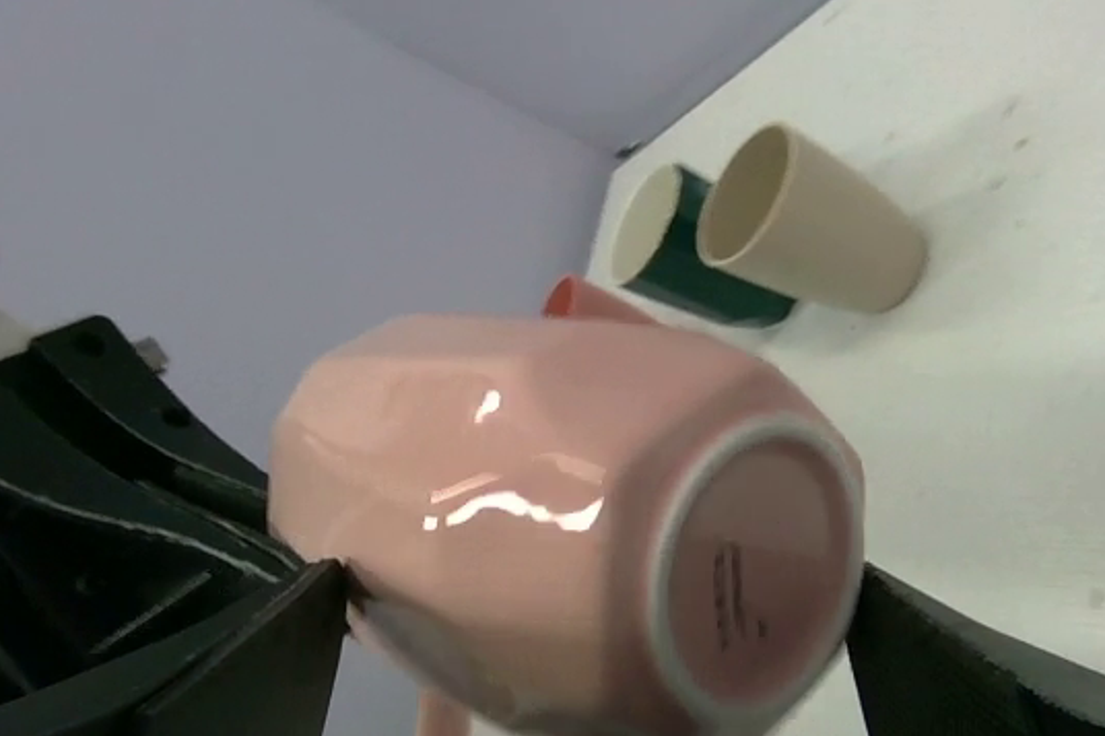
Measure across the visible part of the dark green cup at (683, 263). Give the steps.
Physical size ≈ 10.4 cm
Edge pixels: (634, 196), (729, 324)
Apparent size = sqrt((729 - 634)^2 + (324 - 196)^2) = 159 px
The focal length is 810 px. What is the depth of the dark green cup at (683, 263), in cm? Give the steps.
Distance = focal length * physical size / apparent size = 810 * 10.4 / 159 = 53.0 cm
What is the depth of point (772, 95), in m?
0.648
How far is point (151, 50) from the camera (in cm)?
77.0
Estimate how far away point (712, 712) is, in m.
0.117
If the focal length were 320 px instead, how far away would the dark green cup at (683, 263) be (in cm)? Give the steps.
Distance = focal length * physical size / apparent size = 320 * 10.4 / 159 = 20.9 cm
